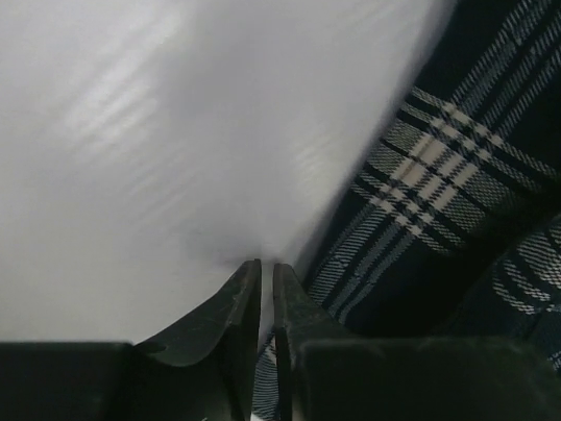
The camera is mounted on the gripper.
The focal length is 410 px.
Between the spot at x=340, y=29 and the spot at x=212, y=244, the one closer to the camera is the spot at x=340, y=29.
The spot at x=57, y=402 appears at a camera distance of 31 mm.
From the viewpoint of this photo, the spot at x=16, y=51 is 112 mm away.
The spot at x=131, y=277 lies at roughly 148 mm from the camera.
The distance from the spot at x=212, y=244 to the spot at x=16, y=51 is 81 mm.
